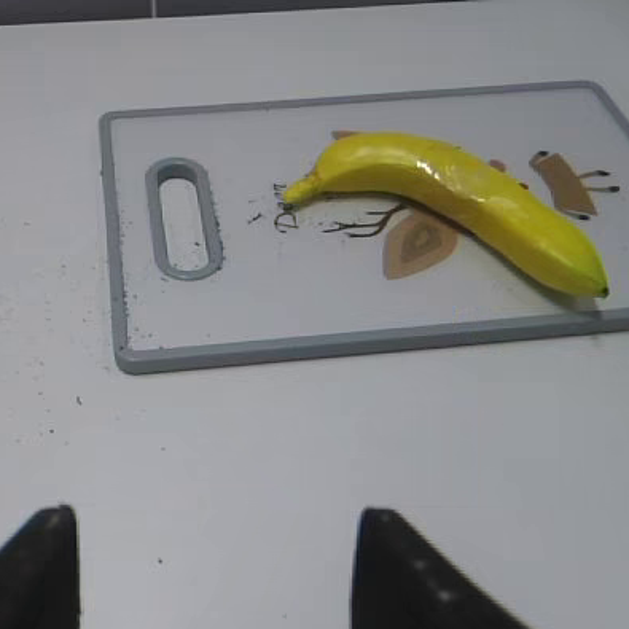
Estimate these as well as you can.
left or right to line up w/ the banana?
right
Say whether the cutting board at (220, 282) is less than 0.17 m from the pincer tips. Write 1 for yes and 0 for no.
0
Wrist camera view: which way, up or down, to aim the gripper at the banana?
up
